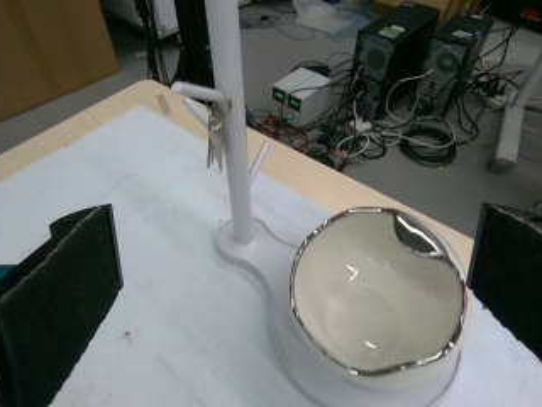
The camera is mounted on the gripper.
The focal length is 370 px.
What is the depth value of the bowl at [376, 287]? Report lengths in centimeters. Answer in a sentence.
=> The depth of the bowl at [376, 287] is 32.8 centimeters.
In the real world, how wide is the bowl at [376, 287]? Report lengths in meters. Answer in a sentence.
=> For the bowl at [376, 287], the width is 0.121 meters.
